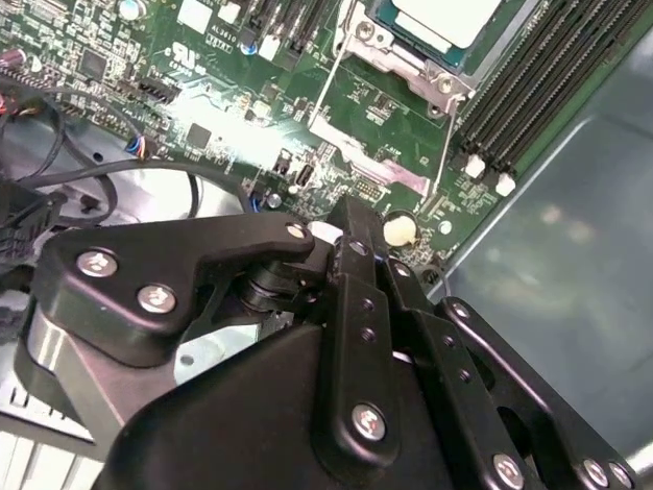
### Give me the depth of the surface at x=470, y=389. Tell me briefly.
The camera is 8cm from the surface at x=470, y=389.

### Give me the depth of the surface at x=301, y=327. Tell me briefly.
The camera is 9cm from the surface at x=301, y=327.

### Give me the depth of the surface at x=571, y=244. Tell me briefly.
The camera is 18cm from the surface at x=571, y=244.

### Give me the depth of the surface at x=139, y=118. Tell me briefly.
The camera is 22cm from the surface at x=139, y=118.

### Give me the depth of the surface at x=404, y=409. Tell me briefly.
The camera is 8cm from the surface at x=404, y=409.

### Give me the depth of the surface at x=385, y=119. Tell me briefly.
The camera is 21cm from the surface at x=385, y=119.

